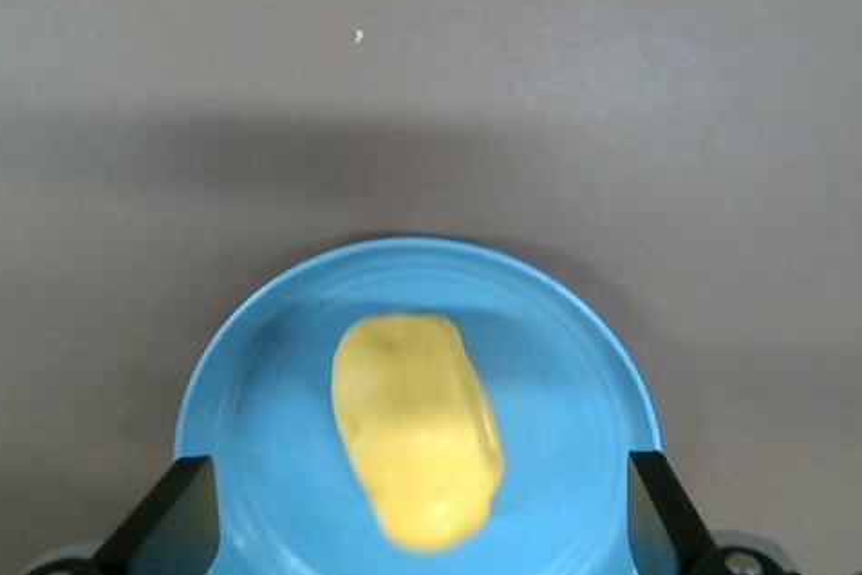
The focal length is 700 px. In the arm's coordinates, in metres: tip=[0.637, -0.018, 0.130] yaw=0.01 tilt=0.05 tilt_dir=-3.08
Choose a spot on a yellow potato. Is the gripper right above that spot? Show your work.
Yellow potato: at (411, 402)
Where the gripper would land: (450, 343)
Gap right in the image: about -0.013 m
Gap up in the image: about -0.017 m
Image right, in the arm's axes = (cos(yaw), sin(yaw)) = (cos(0.01), sin(0.01)) = (1.000, 0.010)
Image up, in the arm's axes = (-sin(yaw), cos(yaw)) = (-0.010, 1.000)
Move = gap right * image right + gap up * image up = -0.013 * (1.000, 0.010) + (-0.017) * (-0.010, 1.000) = (-0.013, -0.017) m
New position = tip + move = (0.637, -0.018) + (-0.013, -0.017) = (0.624, -0.035) m
Length of the move = sqrt((-0.013)^2 + (-0.017)^2) = 0.021 m
Lined up (within 0.02 m)? 0.021 >= 0.02, so no
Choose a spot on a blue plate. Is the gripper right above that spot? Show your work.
Blue plate: at (306, 572)
Where the gripper would land: (450, 343)
Gap right in the image: about -0.066 m
Gap up in the image: about -0.110 m
Image right, in the arm's axes = (cos(yaw), sin(yaw)) = (cos(0.01), sin(0.01)) = (1.000, 0.010)
Image up, in the arm's axes = (-sin(yaw), cos(yaw)) = (-0.010, 1.000)
Move = gap right * image right + gap up * image up = -0.066 * (1.000, 0.010) + (-0.110) * (-0.010, 1.000) = (-0.065, -0.111) m
New position = tip + move = (0.637, -0.018) + (-0.065, -0.111) = (0.572, -0.129) m
Length of the move = sqrt((-0.065)^2 + (-0.111)^2) = 0.129 m
Lined up (within 0.02 m)? 0.129 >= 0.02, so no
